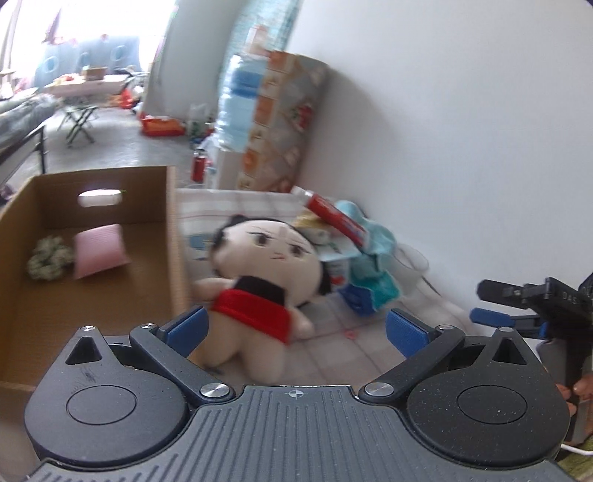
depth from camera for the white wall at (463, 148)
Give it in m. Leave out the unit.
0.473
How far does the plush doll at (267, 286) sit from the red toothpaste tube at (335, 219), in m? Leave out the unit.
0.170
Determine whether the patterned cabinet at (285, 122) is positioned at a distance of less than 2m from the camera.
Yes.
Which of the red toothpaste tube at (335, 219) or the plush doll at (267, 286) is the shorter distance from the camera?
plush doll
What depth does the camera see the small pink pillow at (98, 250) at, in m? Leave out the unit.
0.331
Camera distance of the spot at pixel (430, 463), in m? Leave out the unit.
0.037
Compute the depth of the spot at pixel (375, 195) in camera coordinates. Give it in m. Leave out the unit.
0.708
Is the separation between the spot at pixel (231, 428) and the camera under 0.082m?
Yes.
